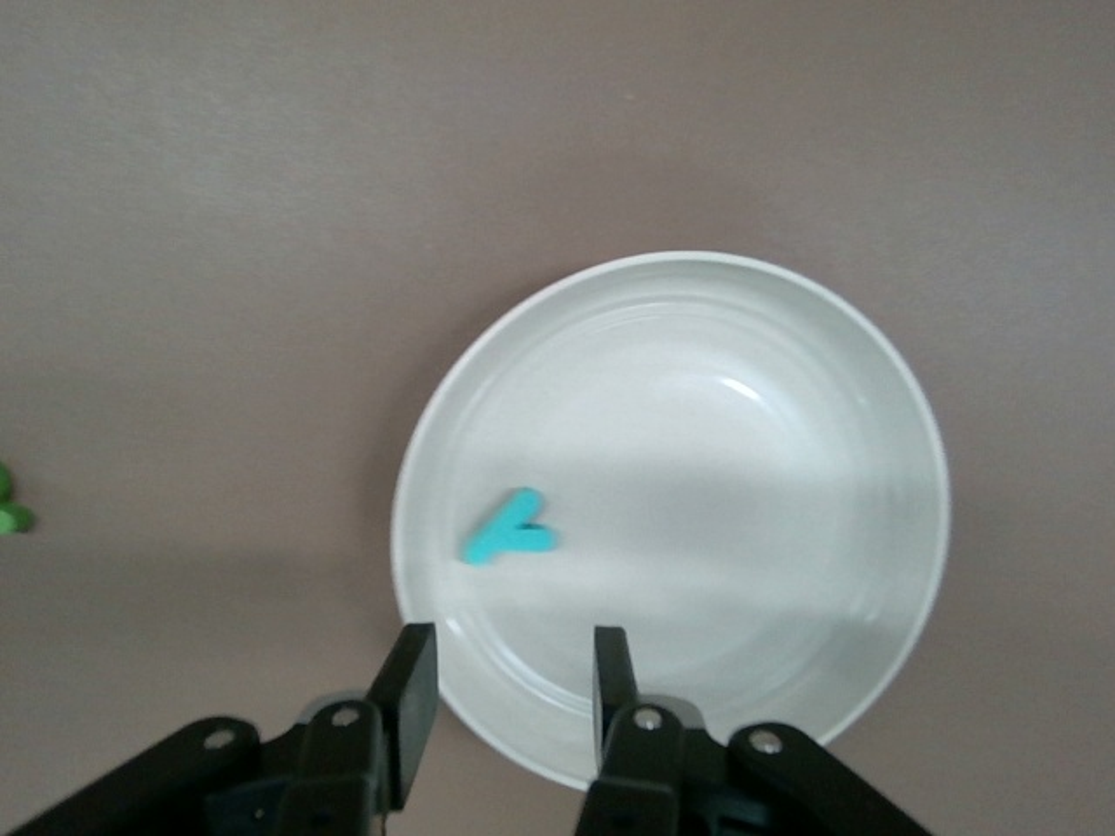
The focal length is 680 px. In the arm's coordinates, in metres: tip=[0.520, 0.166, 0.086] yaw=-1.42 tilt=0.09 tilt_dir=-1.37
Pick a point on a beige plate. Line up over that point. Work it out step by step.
Beige plate: at (837, 525)
Spot straight below the gripper: (508, 556)
Offset right in the image ≈ 0.126 m
Offset up in the image ≈ 0.007 m
Image right, in the arm's axes = (cos(yaw), sin(yaw)) = (cos(-1.42), sin(-1.42)) = (0.150, -0.989)
Image up, in the arm's axes = (-sin(yaw), cos(yaw)) = (0.989, 0.150)
Move = offset right · image right + offset up · image up = 0.126 · (0.150, -0.989) + 0.007 · (0.989, 0.150) = (0.026, -0.124) m
Goal = tip + move = (0.520, 0.166) + (0.026, -0.124) = (0.546, 0.042) m
Distance to move = √(0.026² + (-0.124)²) = 0.127 m
Lined up before the move (within 0.02 m)? 0.127 ≥ 0.02, so no
